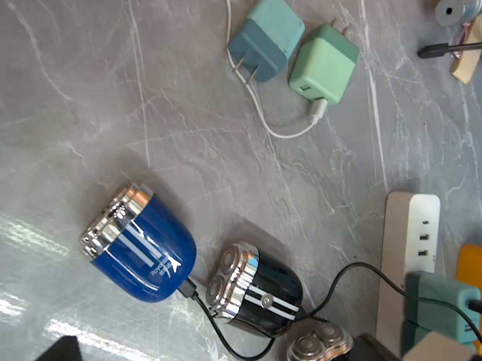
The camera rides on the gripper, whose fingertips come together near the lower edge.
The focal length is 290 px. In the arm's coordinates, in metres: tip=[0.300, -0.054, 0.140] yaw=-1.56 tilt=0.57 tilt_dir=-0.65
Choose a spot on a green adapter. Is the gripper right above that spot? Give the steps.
Green adapter: at (327, 57)
Where the gripper would land: (163, 265)
Gap right in the picture ≈ 0.127 m
Gap up in the picture ≈ 0.140 m
Picture right, in the arm's axes = (cos(yaw), sin(yaw)) = (cos(-1.56), sin(-1.56)) = (0.011, -1.000)
Picture up, in the arm's axes = (-sin(yaw), cos(yaw)) = (1.000, 0.011)
Move = gap right * picture right + gap up * picture up = 0.127 * (0.011, -1.000) + 0.140 * (1.000, 0.011) = (0.141, -0.125) m
New position = tip + move = (0.300, -0.054) + (0.141, -0.125) = (0.441, -0.179) m
Distance to move = sqrt(0.141^2 + (-0.125)^2) = 0.188 m
Lined up (within 0.02 m)? 0.188 >= 0.02, so no
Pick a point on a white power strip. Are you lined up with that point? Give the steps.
White power strip: at (413, 211)
Where the gripper would land: (163, 265)
Gap right in the picture ≈ 0.228 m
Gap up in the picture ≈ 0.023 m
Picture right, in the arm's axes = (cos(yaw), sin(yaw)) = (cos(-1.56), sin(-1.56)) = (0.011, -1.000)
Picture up, in the arm's axes = (-sin(yaw), cos(yaw)) = (1.000, 0.011)
Move = gap right * picture right + gap up * picture up = 0.228 * (0.011, -1.000) + 0.023 * (1.000, 0.011) = (0.026, -0.228) m
New position = tip + move = (0.300, -0.054) + (0.026, -0.228) = (0.326, -0.282) m
Distance to move = sqrt(0.026^2 + (-0.228)^2) = 0.229 m
Lined up (within 0.02 m)? 0.229 >= 0.02, so no
